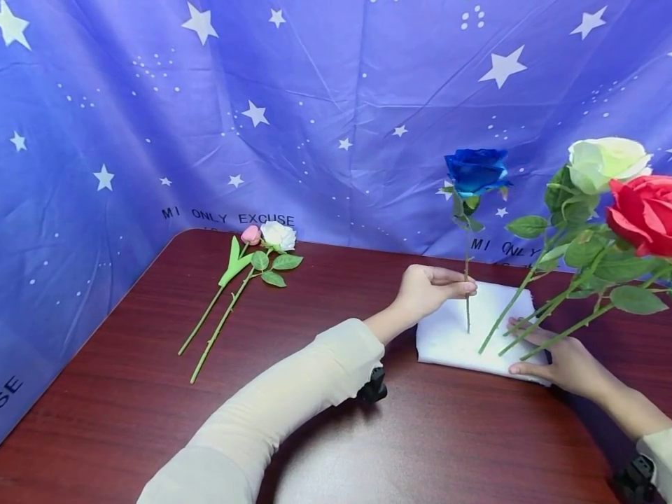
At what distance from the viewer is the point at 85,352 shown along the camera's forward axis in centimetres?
49.8

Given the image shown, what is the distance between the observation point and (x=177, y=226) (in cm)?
70.1

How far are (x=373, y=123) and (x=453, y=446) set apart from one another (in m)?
0.488

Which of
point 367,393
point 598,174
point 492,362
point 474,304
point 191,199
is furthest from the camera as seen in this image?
point 191,199

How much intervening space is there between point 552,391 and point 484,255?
282mm

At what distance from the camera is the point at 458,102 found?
42.5 centimetres

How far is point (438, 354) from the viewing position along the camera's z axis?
19.23 inches

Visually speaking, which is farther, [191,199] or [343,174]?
[191,199]

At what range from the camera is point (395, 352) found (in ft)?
1.649

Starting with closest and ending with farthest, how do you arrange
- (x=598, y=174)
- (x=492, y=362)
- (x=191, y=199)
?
(x=598, y=174) < (x=492, y=362) < (x=191, y=199)

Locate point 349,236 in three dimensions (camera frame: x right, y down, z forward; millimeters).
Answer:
(29, -35, 676)

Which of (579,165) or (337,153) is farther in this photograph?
(337,153)

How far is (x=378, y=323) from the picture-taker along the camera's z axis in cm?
39.1

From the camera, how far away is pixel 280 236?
63.4cm

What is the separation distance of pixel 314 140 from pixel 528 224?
1.060ft

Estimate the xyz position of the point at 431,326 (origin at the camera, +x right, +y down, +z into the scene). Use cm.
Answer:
(15.1, 13.0, 51.3)

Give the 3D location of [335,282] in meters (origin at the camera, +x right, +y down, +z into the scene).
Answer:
(0.000, 0.063, 0.606)

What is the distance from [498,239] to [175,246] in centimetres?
64.9

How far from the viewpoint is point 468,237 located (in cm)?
63.5

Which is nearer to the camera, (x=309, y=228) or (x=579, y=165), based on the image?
(x=579, y=165)

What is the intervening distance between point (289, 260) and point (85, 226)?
32.1cm

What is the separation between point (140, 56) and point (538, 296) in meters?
0.728

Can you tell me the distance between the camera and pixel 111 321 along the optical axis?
0.539m
